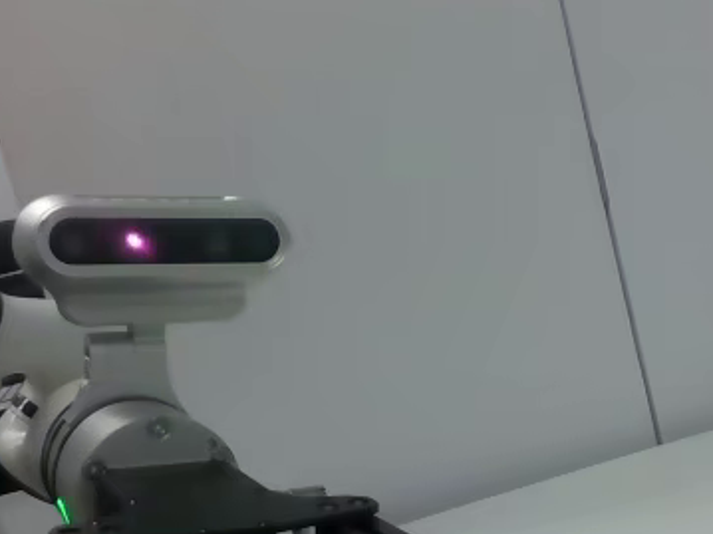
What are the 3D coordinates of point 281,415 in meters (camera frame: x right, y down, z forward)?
(-0.055, 0.108, 0.873)

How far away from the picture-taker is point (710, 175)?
0.913 m

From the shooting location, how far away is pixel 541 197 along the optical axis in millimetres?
897

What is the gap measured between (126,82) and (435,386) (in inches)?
12.11

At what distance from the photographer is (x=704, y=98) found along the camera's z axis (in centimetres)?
91.1

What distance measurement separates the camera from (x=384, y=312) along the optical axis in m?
0.882

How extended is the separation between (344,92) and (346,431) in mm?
246

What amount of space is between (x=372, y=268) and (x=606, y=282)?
18.0 centimetres

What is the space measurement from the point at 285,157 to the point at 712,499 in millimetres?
377

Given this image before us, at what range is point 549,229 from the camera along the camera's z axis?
35.34 inches

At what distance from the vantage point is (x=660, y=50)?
35.69 inches

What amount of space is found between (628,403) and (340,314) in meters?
0.233

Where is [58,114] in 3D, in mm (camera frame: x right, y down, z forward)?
(-203, -104, 848)

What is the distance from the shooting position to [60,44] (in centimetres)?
84.7

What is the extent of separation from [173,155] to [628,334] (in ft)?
1.188

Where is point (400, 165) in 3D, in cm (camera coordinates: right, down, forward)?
(3.2, -7.4, 88.1)

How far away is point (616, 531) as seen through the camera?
70.5 centimetres

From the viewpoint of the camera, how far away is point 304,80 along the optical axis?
87.1 centimetres
